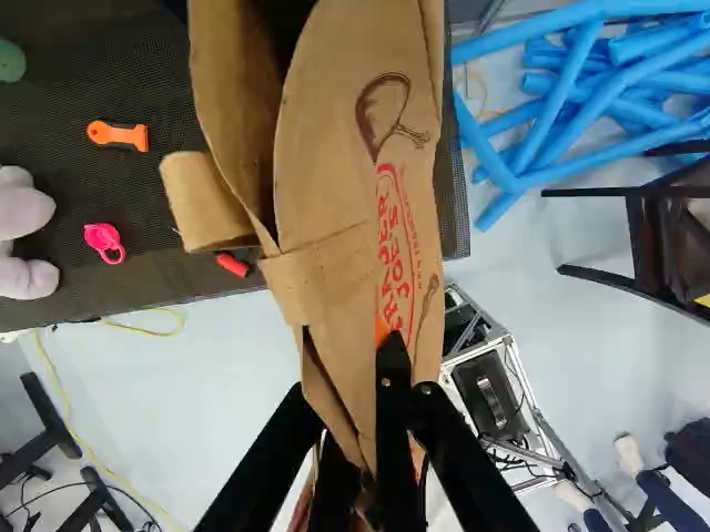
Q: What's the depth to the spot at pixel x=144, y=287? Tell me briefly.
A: About 55.6 cm from the camera.
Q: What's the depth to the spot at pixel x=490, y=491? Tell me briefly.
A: About 8.4 cm from the camera.
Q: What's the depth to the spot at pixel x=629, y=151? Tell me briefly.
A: About 88.0 cm from the camera.
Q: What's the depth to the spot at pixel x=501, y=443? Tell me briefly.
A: About 71.5 cm from the camera.
